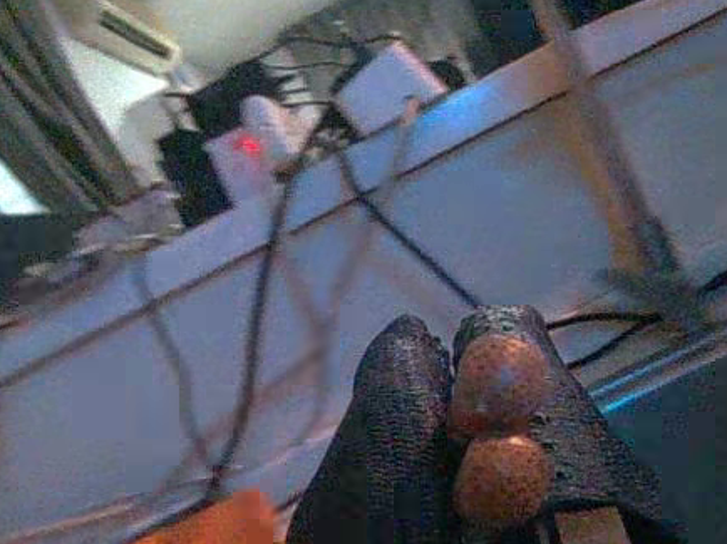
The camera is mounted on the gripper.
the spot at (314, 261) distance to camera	521 mm
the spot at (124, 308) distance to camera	533 mm
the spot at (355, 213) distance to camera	512 mm
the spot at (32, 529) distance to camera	576 mm
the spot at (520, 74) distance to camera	483 mm
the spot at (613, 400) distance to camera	448 mm
